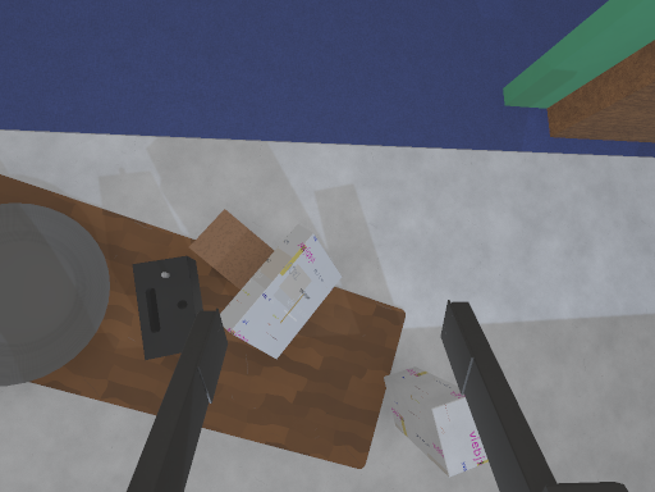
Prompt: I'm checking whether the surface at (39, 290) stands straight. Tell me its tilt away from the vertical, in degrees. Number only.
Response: 90

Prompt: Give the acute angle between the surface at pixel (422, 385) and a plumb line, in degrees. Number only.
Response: 0

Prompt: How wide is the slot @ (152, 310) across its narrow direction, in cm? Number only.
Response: 1.0

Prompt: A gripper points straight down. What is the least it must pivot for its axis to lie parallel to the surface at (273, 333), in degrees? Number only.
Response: 37

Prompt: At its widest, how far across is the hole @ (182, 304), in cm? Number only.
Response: 1.1

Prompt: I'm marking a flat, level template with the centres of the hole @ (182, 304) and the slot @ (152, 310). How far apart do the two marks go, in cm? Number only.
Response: 3.1

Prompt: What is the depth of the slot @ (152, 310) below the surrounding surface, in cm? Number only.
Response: 1.7

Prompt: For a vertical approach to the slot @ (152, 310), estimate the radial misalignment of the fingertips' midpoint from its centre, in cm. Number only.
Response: 14.3

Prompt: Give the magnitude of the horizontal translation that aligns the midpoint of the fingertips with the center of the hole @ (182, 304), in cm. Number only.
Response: 11.2

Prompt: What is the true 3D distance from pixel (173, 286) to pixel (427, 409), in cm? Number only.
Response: 30.7

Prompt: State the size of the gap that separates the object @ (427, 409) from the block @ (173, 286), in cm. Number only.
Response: 24.3

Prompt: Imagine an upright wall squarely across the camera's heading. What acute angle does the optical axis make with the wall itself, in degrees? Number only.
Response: 13

